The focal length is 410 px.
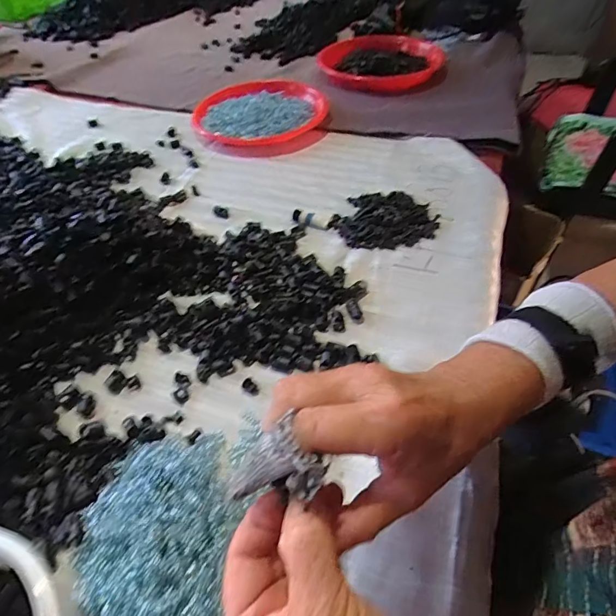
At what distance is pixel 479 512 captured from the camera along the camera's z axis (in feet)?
0.992

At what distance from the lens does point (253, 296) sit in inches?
17.30

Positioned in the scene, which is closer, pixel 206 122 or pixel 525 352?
pixel 525 352

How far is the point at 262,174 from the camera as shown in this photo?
0.599m

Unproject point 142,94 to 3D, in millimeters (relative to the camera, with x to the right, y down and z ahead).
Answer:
(-325, -420, 806)

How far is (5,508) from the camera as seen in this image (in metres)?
0.293

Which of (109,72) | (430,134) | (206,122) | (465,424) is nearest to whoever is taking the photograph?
(465,424)

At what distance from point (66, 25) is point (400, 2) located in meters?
0.856

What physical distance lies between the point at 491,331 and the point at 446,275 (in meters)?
0.177

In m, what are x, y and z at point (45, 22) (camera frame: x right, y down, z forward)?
(-0.679, -0.738, 1.062)

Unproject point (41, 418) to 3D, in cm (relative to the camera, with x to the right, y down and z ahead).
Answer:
(-22.7, 9.5, 35.0)

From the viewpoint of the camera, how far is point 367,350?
1.255 ft

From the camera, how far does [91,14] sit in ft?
3.345

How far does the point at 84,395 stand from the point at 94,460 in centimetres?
7.0

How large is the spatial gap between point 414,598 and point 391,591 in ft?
0.049

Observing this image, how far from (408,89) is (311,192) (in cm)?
26.4

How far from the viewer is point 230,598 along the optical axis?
0.189 meters

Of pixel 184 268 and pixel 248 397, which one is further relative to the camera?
pixel 184 268

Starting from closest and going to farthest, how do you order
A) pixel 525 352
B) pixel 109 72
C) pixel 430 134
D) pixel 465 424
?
pixel 465 424
pixel 525 352
pixel 430 134
pixel 109 72

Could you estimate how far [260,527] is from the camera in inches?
7.95

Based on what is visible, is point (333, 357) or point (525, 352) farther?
point (333, 357)

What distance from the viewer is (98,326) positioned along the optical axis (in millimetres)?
418

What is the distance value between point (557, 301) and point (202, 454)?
28.5 centimetres
